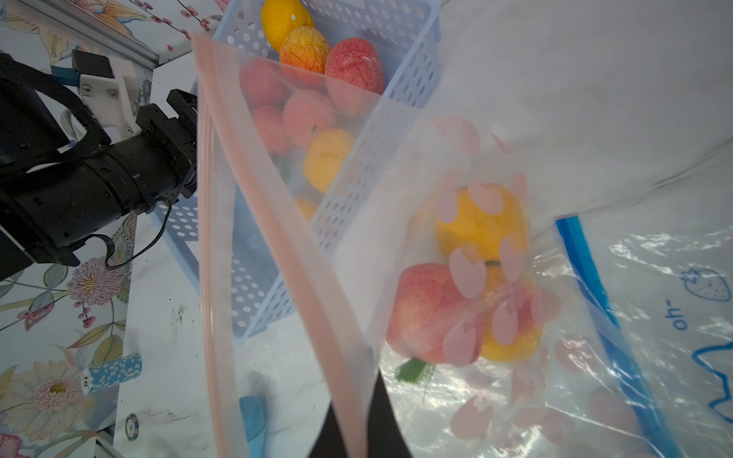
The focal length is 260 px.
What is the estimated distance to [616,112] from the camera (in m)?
0.200

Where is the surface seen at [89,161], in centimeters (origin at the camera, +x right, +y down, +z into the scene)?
(-21.3, -4.3, 20.3)

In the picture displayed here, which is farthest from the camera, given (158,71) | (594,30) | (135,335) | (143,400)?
(158,71)

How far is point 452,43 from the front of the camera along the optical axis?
26.1cm

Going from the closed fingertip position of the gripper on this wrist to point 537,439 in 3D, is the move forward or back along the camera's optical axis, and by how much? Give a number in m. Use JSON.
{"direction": "forward", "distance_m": 0.107}

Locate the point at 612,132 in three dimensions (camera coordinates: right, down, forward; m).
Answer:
(0.199, -0.063, 0.200)

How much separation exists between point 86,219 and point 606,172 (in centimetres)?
40.3

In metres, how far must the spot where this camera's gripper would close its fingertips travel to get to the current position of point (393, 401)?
0.189

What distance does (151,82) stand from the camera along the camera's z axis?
1.885 feet

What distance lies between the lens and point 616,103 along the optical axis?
0.200m

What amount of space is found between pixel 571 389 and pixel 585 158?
0.556 ft

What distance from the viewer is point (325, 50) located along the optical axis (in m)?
0.278

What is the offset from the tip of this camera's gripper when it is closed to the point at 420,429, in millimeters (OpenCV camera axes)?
(56, 128, 138)

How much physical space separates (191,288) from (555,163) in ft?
1.672

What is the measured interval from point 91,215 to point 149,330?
14.65 inches

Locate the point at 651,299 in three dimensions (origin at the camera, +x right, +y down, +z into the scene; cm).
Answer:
(21.0, 5.4, 18.3)

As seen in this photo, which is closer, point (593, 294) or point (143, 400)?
point (593, 294)

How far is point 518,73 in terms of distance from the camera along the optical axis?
0.233 m

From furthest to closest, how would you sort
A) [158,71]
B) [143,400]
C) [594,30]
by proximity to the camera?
[158,71] > [143,400] > [594,30]

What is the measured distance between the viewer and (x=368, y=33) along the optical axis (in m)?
0.297

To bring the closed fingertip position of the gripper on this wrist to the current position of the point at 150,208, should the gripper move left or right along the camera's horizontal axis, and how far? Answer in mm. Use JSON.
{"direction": "left", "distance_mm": 197}

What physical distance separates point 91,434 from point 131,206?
60.4 cm

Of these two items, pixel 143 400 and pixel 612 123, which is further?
pixel 143 400

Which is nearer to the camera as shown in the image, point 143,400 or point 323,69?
point 323,69

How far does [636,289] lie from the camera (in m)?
0.187

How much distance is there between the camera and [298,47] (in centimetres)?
27.4

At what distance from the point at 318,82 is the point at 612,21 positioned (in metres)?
0.257
